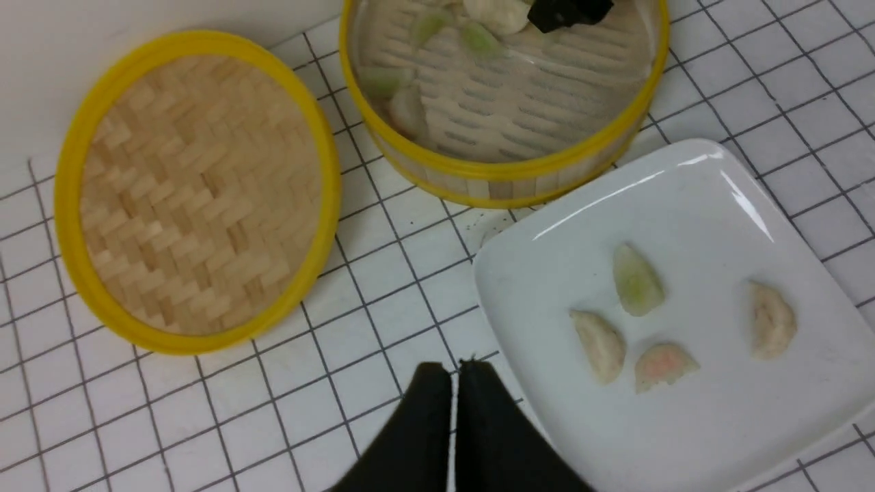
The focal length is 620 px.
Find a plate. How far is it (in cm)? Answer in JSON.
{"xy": [691, 436], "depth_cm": 43.8}
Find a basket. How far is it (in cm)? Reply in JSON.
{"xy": [445, 165], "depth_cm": 45.3}
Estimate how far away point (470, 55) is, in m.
0.516
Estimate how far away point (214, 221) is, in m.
0.517
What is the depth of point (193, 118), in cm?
52.1
